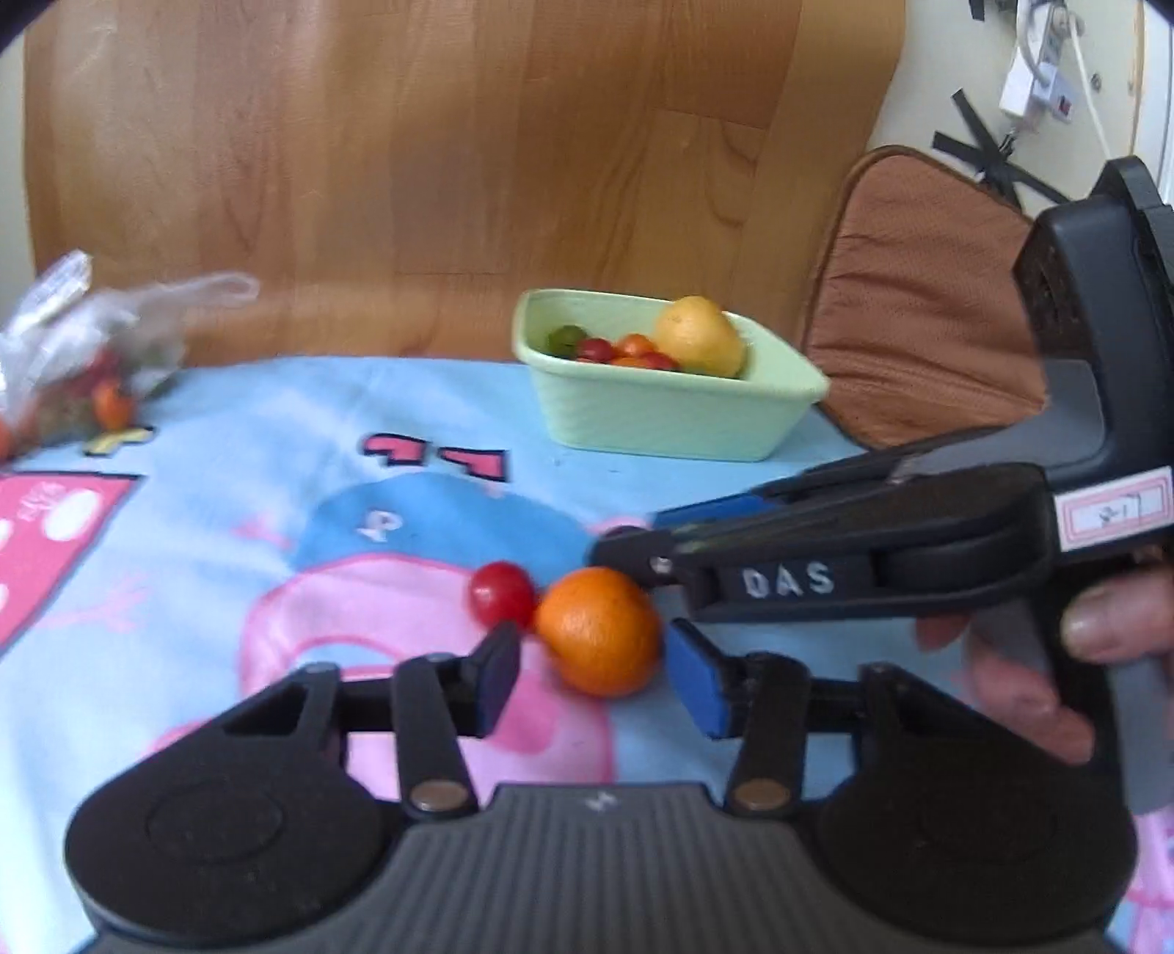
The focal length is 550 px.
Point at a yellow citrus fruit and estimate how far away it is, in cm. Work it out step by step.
Location: (695, 332)
Edges: (664, 309), (741, 369)
Span in the image = √((741 - 664)² + (369 - 309)²) = 98 px
True span ≈ 6.7 cm
Depth = focal length × true span / span in the image = 550 × 6.7 / 98 = 37.6 cm
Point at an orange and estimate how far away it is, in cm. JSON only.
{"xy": [596, 621], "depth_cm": 14.4}
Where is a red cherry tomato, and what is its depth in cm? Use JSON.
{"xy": [499, 594], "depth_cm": 17.5}
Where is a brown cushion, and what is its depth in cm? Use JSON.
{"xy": [919, 332], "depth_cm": 42.4}
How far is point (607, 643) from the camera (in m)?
0.143
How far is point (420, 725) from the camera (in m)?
0.075
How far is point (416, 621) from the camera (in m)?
0.182
